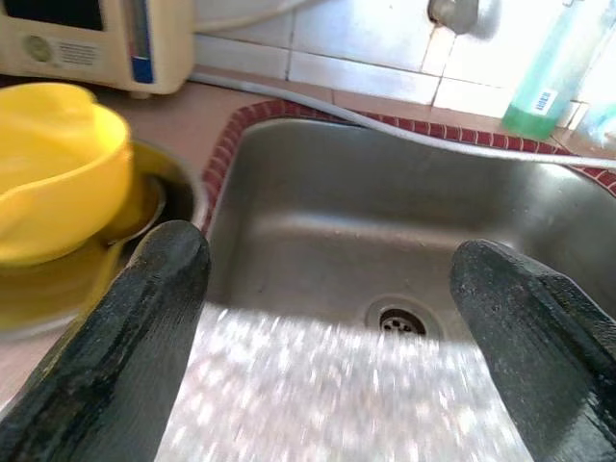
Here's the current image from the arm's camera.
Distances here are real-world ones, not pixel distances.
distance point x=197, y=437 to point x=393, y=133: 38.1 centimeters
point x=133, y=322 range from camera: 6.2 centimeters
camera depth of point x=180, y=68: 35.3 centimeters
